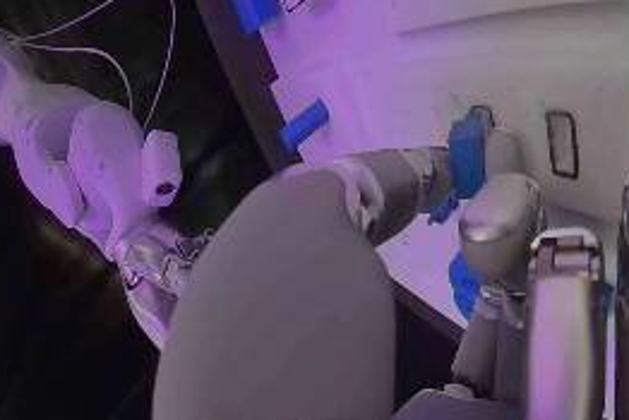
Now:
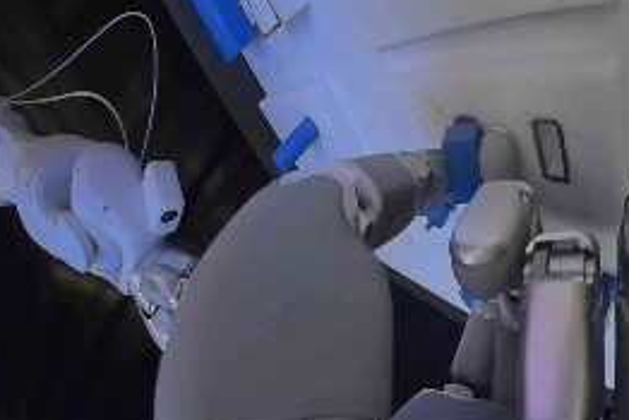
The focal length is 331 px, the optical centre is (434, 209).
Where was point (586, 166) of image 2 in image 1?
[596, 163]
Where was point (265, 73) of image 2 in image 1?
[280, 54]
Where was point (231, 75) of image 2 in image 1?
[244, 54]
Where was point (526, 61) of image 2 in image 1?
[546, 53]
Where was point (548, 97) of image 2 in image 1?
[563, 90]
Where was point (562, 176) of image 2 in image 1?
[572, 171]
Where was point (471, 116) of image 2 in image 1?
[486, 106]
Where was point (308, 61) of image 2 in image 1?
[327, 43]
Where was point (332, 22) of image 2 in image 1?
[358, 4]
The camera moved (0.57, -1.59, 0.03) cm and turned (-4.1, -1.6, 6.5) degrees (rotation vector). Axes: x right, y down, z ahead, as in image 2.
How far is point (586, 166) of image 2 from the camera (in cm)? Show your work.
In image 1: (596, 163)
Lens distortion: too large to triangulate
Depth ≈ 10.8 cm
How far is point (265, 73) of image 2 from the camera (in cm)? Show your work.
In image 1: (280, 54)
Lens distortion: too large to triangulate
Depth ≈ 23.9 cm
